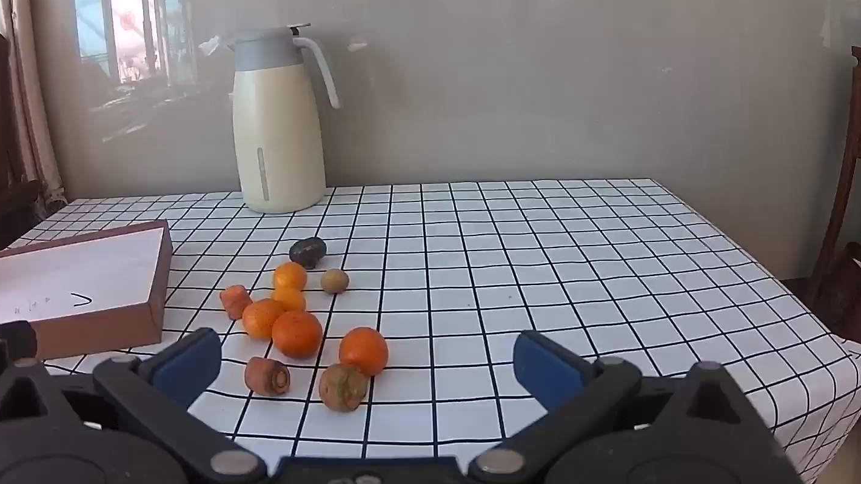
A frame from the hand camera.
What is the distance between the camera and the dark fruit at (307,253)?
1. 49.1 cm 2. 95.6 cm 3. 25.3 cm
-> 1
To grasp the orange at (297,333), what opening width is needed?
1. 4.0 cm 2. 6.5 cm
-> 1
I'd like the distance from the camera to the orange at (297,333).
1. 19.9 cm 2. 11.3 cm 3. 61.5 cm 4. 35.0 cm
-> 4
